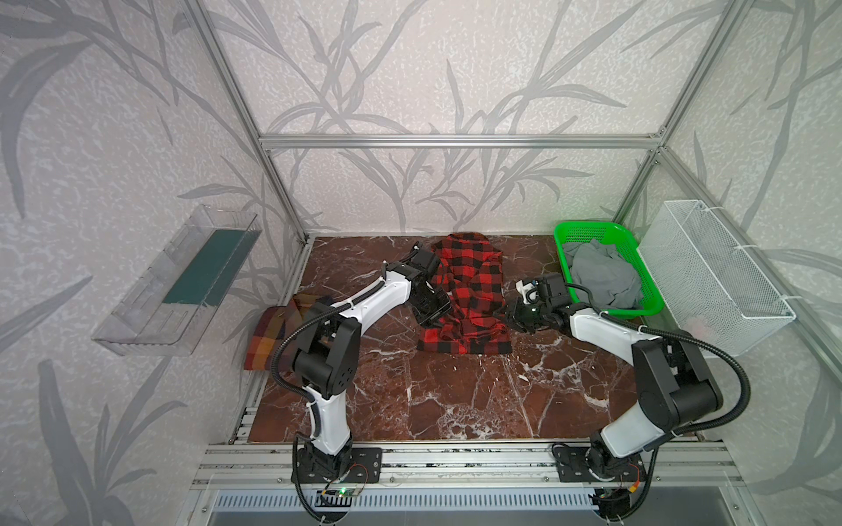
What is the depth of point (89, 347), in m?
0.528
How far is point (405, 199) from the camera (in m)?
1.171
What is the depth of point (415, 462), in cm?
77.3
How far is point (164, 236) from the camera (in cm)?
67.2
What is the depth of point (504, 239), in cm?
124.2
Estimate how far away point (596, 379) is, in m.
0.896
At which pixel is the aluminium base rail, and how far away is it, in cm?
(390, 466), 77.1 cm
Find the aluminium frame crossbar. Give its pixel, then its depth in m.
(269, 143), 0.960 m
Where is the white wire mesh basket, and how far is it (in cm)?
(731, 309), 62.3 cm
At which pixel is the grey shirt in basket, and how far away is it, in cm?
(602, 274), 106.4 cm
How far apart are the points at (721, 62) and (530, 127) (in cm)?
46.1
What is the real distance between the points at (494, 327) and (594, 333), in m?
0.333
